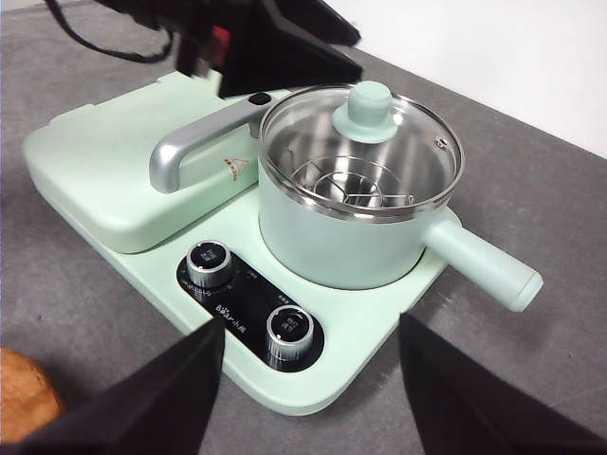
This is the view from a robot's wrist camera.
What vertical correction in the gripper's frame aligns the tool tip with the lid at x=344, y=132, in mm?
23 mm up
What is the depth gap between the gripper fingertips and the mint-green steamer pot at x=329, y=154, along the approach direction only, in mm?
approx. 279 mm
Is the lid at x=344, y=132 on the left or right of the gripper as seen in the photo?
right
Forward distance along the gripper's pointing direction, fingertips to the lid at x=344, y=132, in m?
approx. 0.211 m
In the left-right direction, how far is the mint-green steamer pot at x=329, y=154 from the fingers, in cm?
1.6 cm right
